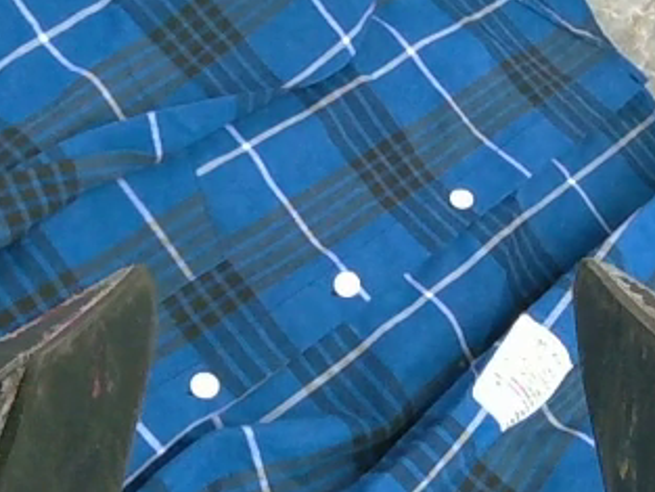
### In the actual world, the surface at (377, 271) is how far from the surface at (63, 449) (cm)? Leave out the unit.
32

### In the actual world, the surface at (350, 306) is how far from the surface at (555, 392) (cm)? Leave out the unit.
11

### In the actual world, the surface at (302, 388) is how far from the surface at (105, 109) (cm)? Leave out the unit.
17

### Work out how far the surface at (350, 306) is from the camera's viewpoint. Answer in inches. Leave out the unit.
16

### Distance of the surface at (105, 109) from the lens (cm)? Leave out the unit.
41

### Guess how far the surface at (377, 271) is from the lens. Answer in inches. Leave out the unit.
17

